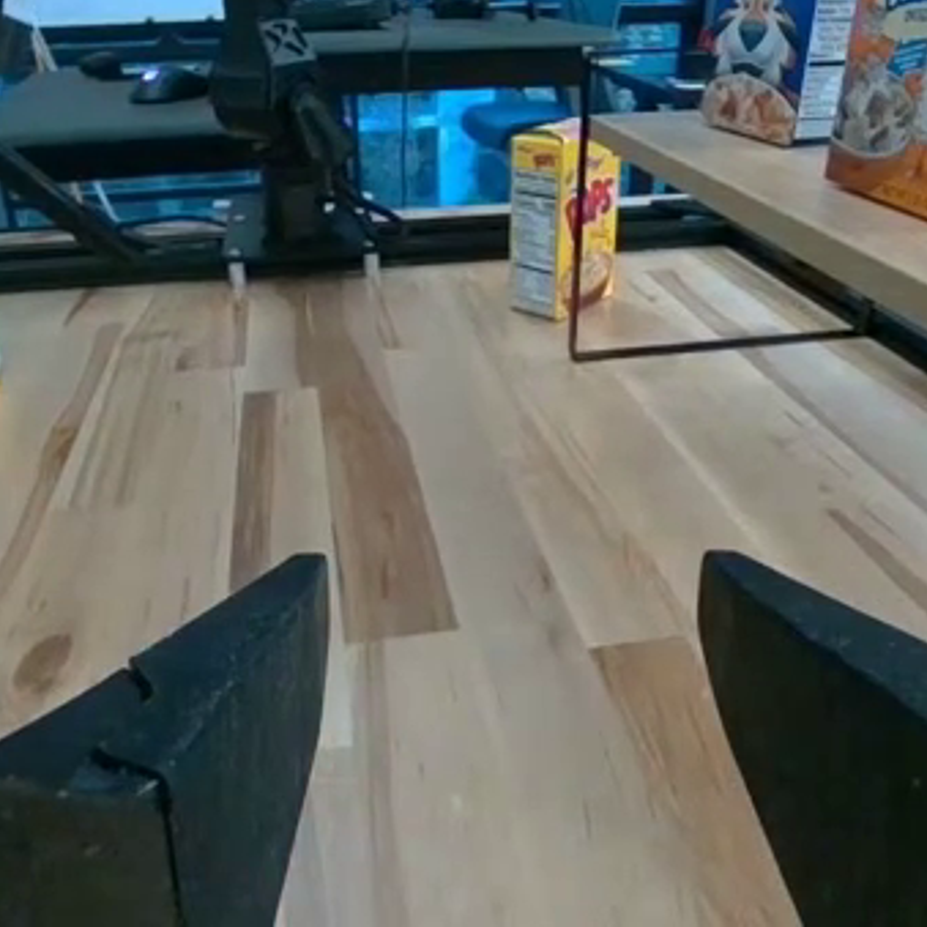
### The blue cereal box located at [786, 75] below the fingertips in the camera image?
No.

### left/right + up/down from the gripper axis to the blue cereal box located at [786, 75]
Move 0.141 m right and 0.070 m up.

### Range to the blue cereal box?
Maybe 0.390 m.

